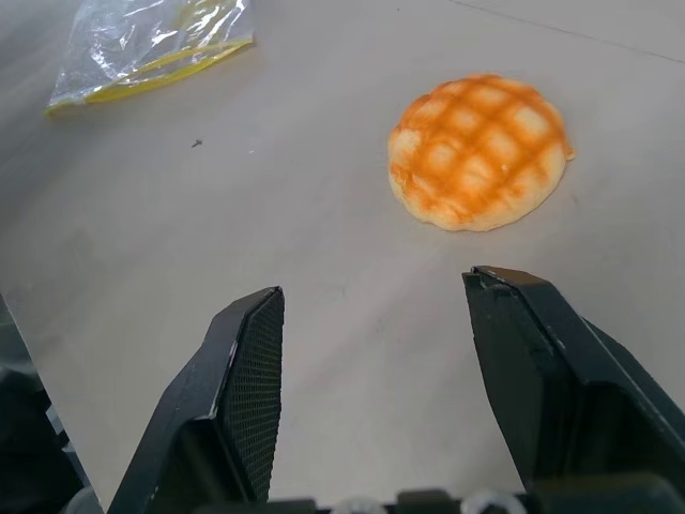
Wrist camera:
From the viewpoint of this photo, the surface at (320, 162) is 10.5 in away.
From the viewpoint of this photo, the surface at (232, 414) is 2.5 in away.
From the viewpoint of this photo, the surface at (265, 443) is 3.0 in away.
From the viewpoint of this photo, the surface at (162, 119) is 13.1 in away.
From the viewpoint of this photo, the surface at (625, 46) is 10.0 in away.
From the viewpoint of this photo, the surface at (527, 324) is 2.7 in away.
